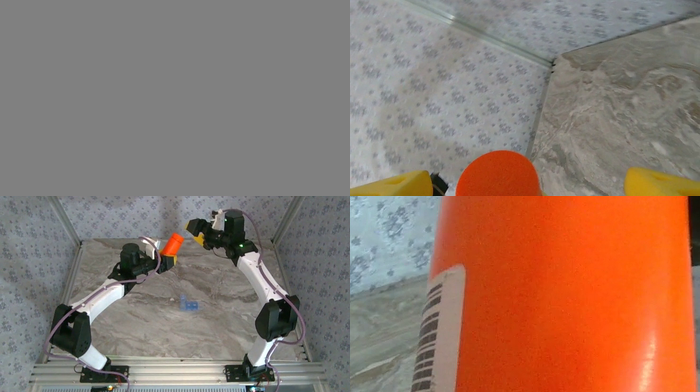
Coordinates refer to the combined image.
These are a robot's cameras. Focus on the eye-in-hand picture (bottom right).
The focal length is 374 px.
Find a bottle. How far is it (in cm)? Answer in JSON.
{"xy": [561, 327], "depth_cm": 5.2}
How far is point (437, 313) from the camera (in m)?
0.060
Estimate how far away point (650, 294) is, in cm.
5.7
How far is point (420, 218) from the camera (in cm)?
53.4
